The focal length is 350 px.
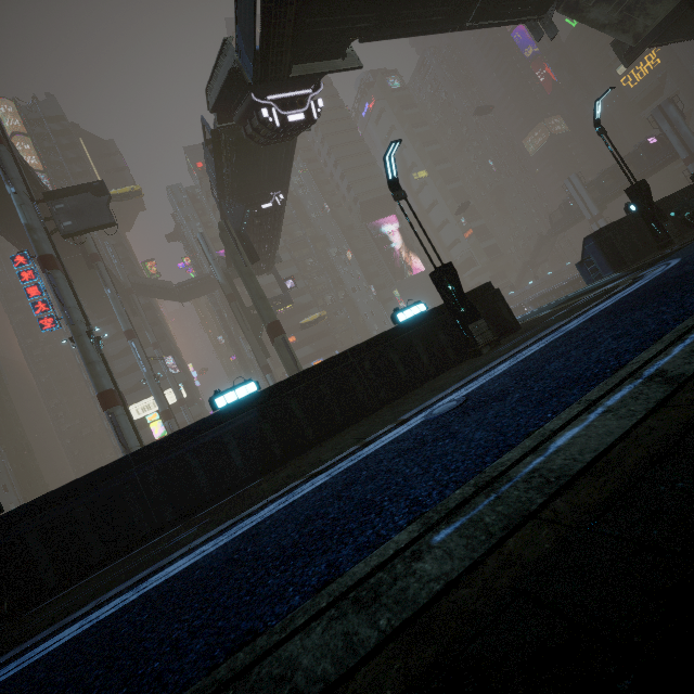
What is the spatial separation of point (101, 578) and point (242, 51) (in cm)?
1738

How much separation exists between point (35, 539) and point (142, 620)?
6.09 meters

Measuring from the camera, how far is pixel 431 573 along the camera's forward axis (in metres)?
1.87

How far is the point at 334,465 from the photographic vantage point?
5875 mm

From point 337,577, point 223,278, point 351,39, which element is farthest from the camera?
point 223,278

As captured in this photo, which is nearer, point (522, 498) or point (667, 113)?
point (522, 498)

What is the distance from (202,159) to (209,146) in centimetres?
347

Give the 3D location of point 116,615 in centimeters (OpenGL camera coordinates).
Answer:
(-257, -299, -386)

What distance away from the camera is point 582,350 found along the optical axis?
15.8 ft

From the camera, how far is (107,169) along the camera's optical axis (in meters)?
66.9

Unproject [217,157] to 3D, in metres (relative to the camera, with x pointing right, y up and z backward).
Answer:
(-8.37, 12.23, -22.42)

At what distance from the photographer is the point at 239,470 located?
8.52m

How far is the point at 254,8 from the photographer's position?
11.5m

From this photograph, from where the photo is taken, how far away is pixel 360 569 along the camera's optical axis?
2229mm

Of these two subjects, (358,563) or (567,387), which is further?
(567,387)

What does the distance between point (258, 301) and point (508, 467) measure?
73.6 feet

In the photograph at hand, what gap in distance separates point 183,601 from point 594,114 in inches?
818

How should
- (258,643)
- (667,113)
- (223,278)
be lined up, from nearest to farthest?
(258,643), (223,278), (667,113)

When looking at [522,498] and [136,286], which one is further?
[136,286]

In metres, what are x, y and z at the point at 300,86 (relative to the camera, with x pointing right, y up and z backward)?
(-2.38, 13.45, -17.89)

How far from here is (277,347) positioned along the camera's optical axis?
79.6ft

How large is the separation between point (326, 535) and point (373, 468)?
140cm

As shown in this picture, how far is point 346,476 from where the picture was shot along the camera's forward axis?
184 inches
